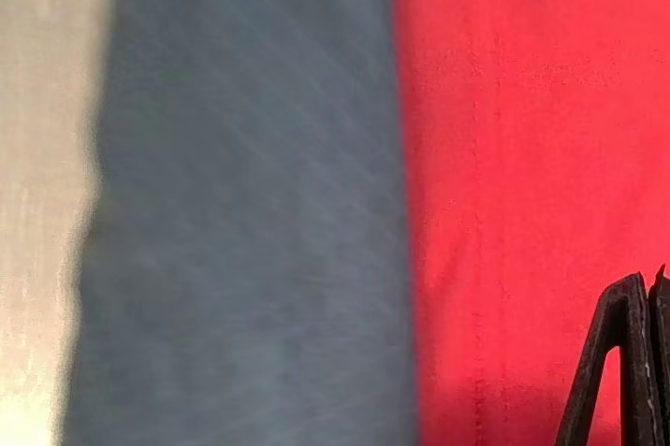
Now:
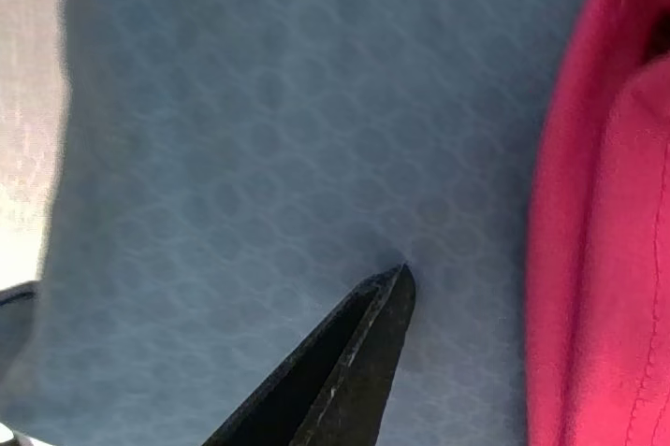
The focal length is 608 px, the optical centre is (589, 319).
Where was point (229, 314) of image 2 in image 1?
out of view
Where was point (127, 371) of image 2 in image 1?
out of view
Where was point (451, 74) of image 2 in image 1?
out of view
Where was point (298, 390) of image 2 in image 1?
on the gripper
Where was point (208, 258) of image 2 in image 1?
out of view
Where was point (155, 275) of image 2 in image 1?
out of view
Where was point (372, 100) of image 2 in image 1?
out of view
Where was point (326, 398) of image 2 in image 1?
on the gripper
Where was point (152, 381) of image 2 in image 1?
out of view
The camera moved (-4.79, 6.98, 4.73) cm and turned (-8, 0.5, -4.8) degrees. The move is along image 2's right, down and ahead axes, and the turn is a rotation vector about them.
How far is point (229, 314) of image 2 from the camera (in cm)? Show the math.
Match in image 1: out of view, so can't triangulate
Estimated depth ≈ 12.2 cm
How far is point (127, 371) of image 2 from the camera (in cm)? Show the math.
Match in image 1: out of view, so can't triangulate
Estimated depth ≈ 12.7 cm
